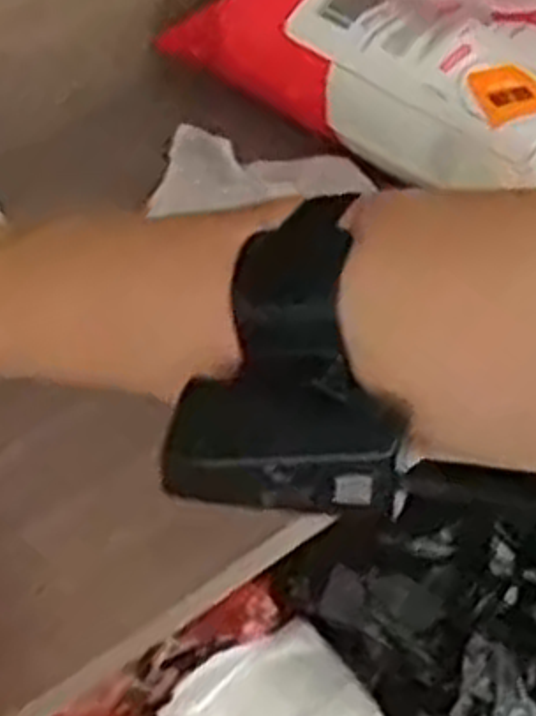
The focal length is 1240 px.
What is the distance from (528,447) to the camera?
0.377m

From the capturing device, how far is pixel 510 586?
0.903 meters

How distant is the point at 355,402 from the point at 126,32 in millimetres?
326

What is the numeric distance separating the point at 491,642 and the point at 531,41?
0.491 metres

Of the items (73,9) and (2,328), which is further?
(73,9)

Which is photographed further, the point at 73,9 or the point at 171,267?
the point at 73,9

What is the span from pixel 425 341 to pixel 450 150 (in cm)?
19.2

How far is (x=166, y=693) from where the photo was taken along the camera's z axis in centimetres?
96.2

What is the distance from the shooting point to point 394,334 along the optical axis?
15.15 inches

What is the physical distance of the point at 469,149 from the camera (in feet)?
1.785

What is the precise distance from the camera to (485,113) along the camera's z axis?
0.544 metres

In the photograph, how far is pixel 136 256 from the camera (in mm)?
432

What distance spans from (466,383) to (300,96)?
0.278 m

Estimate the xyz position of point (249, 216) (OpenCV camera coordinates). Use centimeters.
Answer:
(-0.6, -4.9, 42.4)

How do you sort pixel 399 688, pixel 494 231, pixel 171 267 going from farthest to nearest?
pixel 399 688, pixel 171 267, pixel 494 231

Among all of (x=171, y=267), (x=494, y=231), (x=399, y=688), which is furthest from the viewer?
(x=399, y=688)

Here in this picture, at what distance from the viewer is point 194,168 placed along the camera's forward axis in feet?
1.971

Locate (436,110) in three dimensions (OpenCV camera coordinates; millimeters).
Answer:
(76, -112, 551)

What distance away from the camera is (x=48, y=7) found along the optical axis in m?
0.616

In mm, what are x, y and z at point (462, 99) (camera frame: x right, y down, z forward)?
(88, -116, 546)

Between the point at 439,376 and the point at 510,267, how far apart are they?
0.041 meters

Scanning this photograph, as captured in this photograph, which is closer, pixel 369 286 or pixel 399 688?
pixel 369 286

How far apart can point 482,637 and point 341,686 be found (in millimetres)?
115
